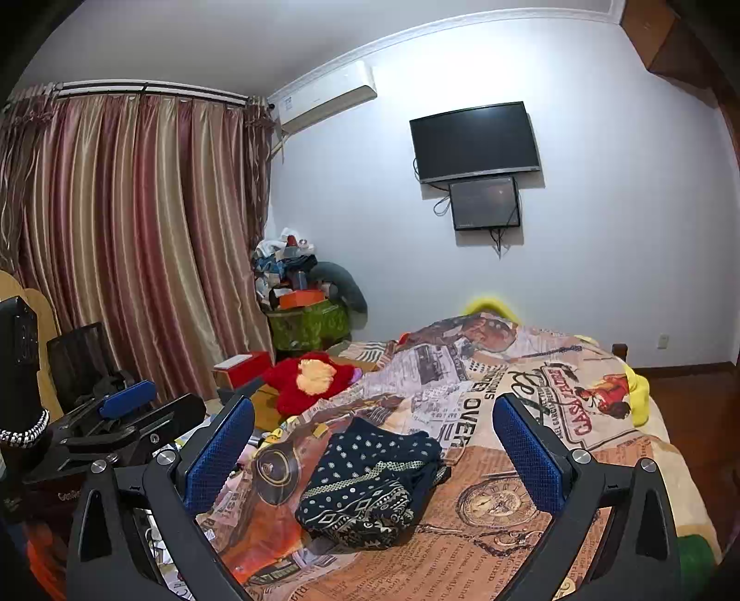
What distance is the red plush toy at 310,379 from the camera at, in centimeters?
Approximately 83.4 centimeters
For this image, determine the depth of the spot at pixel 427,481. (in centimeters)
Approximately 36.6 centimeters
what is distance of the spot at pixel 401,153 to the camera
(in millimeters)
Approximately 1671 millimeters
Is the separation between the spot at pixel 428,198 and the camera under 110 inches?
Yes
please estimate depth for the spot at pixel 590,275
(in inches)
Approximately 51.3 inches
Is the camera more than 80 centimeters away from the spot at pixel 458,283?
Yes
